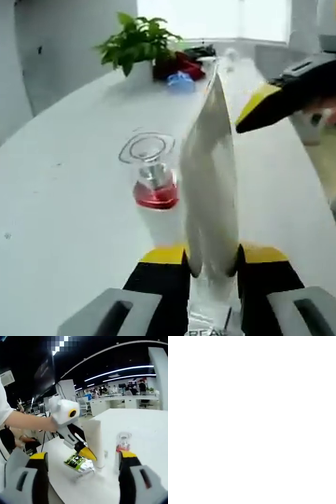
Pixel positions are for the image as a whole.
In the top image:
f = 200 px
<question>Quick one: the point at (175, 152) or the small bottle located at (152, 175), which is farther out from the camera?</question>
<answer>The point at (175, 152)</answer>
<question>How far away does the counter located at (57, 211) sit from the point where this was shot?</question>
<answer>Roughly 13.2 inches</answer>
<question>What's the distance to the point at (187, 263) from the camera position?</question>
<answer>Roughly 3.7 inches</answer>
